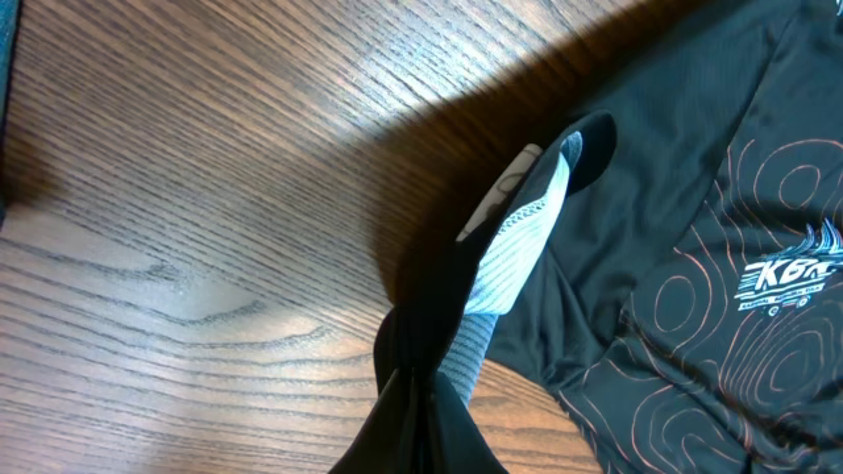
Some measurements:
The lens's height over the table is 7 inches.
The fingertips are 4 inches off the table.
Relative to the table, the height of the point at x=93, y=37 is 0 inches.
